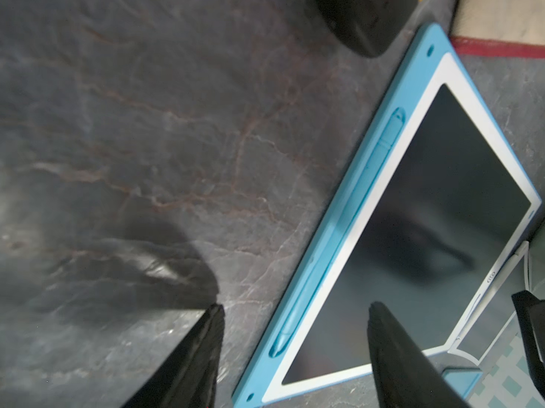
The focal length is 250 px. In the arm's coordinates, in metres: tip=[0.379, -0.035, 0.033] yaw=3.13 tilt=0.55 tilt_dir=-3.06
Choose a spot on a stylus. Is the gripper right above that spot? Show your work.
Stylus: pixel (377, 159)
Going straight down, the gripper lands at: (271, 285)
Gap right in the image ≈ 0.050 m
Gap up in the image ≈ 0.049 m
Image right, in the arm's axes = (cos(yaw), sin(yaw)) = (cos(3.13), sin(3.13)) = (-1.000, 0.012)
Image up, in the arm's axes = (-sin(yaw), cos(yaw)) = (-0.012, -1.000)
Move = gap right · image right + gap up · image up = 0.050 · (-1.000, 0.012) + 0.049 · (-0.012, -1.000) = (-0.051, -0.048) m
New position = tip + move = (0.379, -0.035) + (-0.051, -0.048) = (0.328, -0.083) m
Length of the move = √((-0.051)² + (-0.048)²) = 0.070 m
Lined up (within 0.02 m)? 0.070 ≥ 0.02, so no
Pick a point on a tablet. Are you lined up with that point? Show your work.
Tablet: pixel (434, 205)
Going straight down, the gripper lands at: (271, 285)
Gap right in the image ≈ 0.103 m
Gap up in the image ≈ 0.012 m
Image right, in the arm's axes = (cos(yaw), sin(yaw)) = (cos(3.13), sin(3.13)) = (-1.000, 0.012)
Image up, in the arm's axes = (-sin(yaw), cos(yaw)) = (-0.012, -1.000)
Move = gap right · image right + gap up · image up = 0.103 · (-1.000, 0.012) + 0.012 · (-0.012, -1.000) = (-0.103, -0.011) m
New position = tip + move = (0.379, -0.035) + (-0.103, -0.011) = (0.276, -0.046) m
Length of the move = √((-0.103)² + (-0.011)²) = 0.104 m
Lined up (within 0.02 m)? 0.104 ≥ 0.02, so no
